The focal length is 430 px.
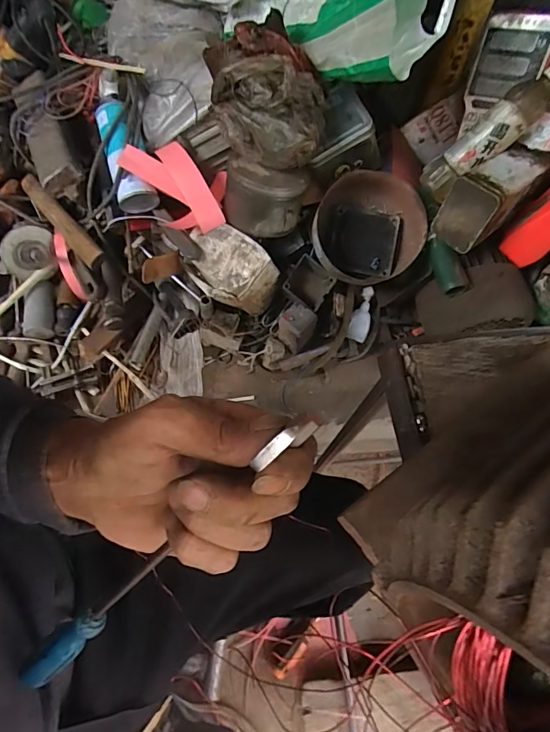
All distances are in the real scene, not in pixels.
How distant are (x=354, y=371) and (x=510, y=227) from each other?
35.8 centimetres

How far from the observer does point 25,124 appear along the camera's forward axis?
2.416 feet

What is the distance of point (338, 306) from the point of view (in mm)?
786

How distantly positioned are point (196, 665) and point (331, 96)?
0.95m

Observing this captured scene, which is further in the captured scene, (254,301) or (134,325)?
(134,325)

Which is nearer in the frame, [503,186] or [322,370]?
[503,186]

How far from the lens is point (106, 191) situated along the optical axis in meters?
0.71

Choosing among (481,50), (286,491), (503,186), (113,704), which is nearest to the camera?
(286,491)

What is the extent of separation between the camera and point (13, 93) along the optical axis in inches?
31.22

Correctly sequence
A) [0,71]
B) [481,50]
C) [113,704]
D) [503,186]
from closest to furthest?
[113,704], [503,186], [481,50], [0,71]

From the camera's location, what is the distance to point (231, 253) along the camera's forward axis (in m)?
0.71

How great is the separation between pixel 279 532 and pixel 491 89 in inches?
30.20

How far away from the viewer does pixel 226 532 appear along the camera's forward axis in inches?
8.12

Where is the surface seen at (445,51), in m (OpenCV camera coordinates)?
(0.272, -0.503, 0.687)

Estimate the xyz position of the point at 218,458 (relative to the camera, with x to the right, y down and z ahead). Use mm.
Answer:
(-27, 44, 207)

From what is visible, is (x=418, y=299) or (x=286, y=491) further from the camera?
(x=418, y=299)

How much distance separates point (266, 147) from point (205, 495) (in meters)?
0.55

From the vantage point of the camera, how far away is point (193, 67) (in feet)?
2.25

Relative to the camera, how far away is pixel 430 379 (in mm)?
358

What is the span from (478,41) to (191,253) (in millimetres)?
557

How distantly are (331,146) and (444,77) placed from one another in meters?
0.24

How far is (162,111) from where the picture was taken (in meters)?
0.72

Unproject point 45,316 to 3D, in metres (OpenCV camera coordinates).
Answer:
(-0.428, -0.092, 0.794)
